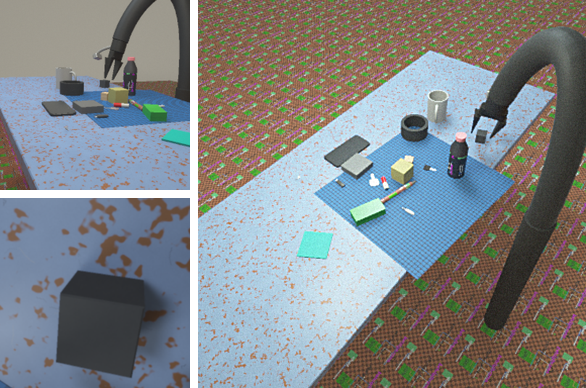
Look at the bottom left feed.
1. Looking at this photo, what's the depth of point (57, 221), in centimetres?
I'd say 13.0 centimetres.
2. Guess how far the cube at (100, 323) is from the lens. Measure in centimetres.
Looks like 10.8 centimetres.
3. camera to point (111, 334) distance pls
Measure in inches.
That's 4.3 inches.
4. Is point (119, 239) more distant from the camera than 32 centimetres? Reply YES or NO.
NO
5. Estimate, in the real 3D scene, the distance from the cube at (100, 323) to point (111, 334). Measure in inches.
About 0.3 inches, straight-line.
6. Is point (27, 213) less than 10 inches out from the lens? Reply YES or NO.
YES
